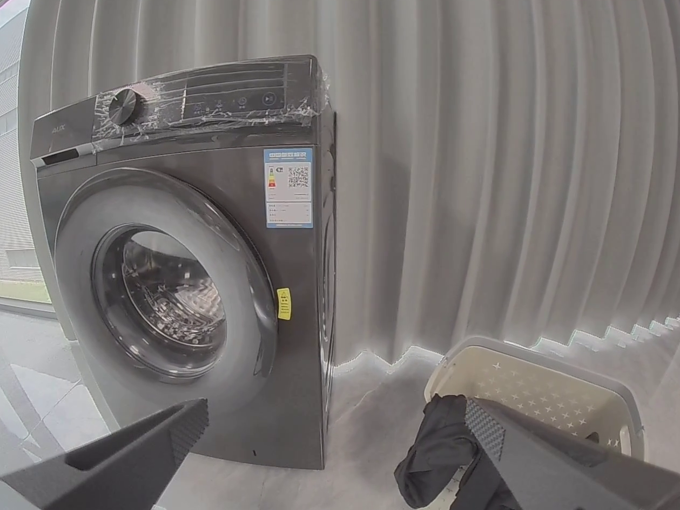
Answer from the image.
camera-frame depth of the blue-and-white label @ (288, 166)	37 cm
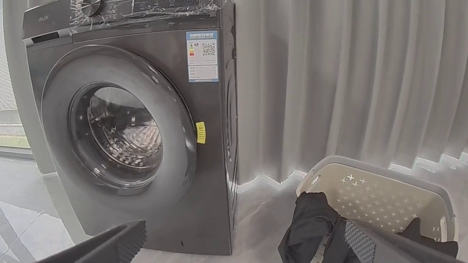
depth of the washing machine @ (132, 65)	42 cm
